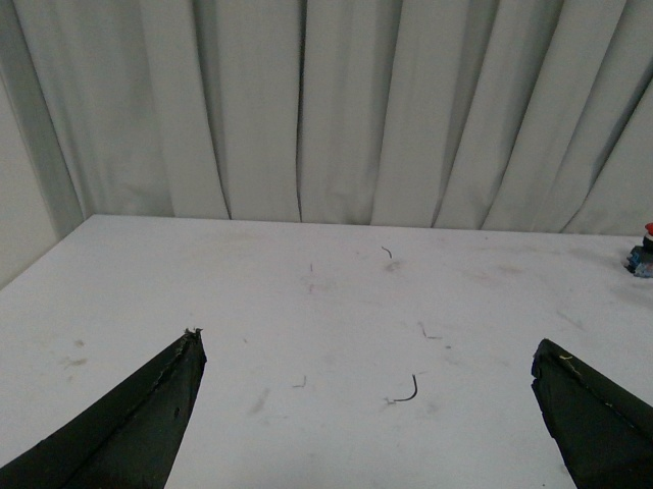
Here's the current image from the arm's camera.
**Question:** 30 centimetres: is the point at (x=194, y=293) farther than that from the camera?
**Answer:** yep

**Question:** 100 centimetres: is the point at (x=480, y=159) farther than that from the camera?
**Answer:** nope

**Question:** 100 centimetres: is the point at (x=172, y=254) farther than that from the camera?
**Answer:** nope

**Question:** 150 centimetres: is the point at (x=487, y=187) farther than that from the camera?
**Answer:** nope

**Question:** 92 centimetres: is the point at (x=488, y=430) farther than that from the camera?
**Answer:** nope

